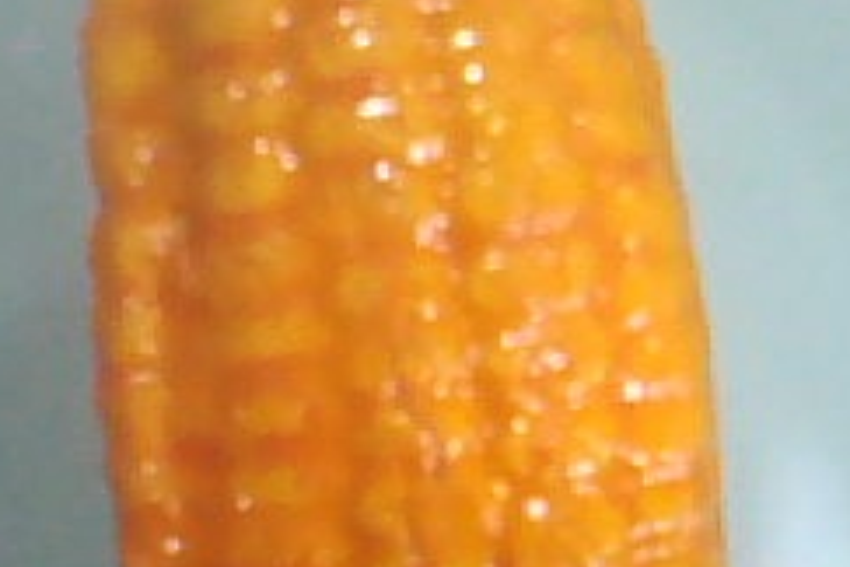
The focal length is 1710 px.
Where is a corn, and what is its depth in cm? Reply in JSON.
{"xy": [404, 351], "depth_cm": 9.2}
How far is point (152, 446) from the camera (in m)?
0.094
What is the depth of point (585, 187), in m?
0.095
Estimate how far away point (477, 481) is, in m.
0.093
